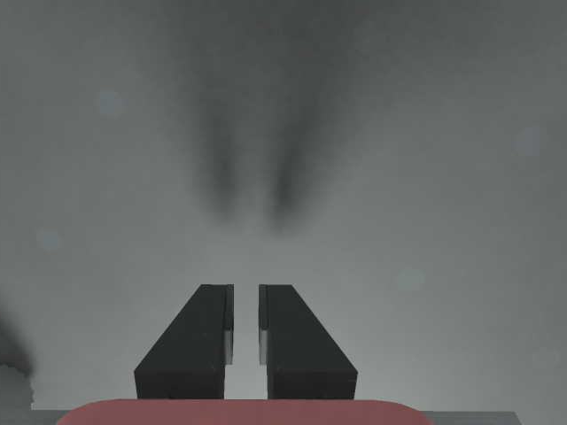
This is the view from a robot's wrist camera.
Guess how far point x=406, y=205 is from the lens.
163 mm
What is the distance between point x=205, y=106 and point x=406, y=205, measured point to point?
68 mm
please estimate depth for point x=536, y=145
154 mm
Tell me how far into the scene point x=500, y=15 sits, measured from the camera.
140 mm
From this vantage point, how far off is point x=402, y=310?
178 mm
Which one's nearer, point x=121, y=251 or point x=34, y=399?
Point x=121, y=251
